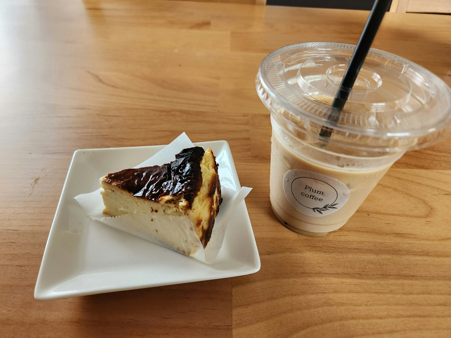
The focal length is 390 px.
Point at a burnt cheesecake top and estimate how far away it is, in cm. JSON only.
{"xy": [163, 177], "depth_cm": 27.3}
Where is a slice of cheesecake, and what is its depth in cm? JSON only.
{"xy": [168, 199], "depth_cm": 25.6}
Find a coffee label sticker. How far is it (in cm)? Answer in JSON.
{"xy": [314, 192], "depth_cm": 24.9}
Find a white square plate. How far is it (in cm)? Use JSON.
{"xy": [126, 252], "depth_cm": 26.7}
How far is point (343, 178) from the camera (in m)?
0.236
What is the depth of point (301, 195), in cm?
25.8
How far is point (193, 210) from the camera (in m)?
0.251
